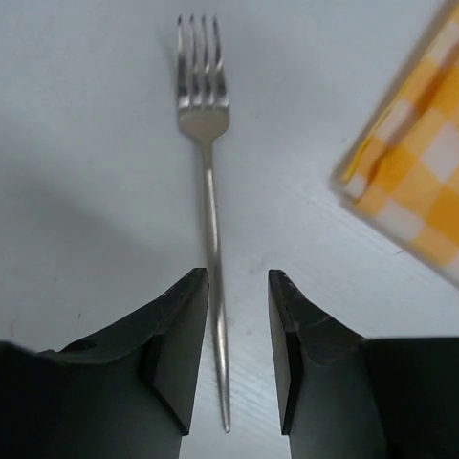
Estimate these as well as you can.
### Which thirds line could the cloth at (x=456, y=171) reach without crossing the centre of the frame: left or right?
right

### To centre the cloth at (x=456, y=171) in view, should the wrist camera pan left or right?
right

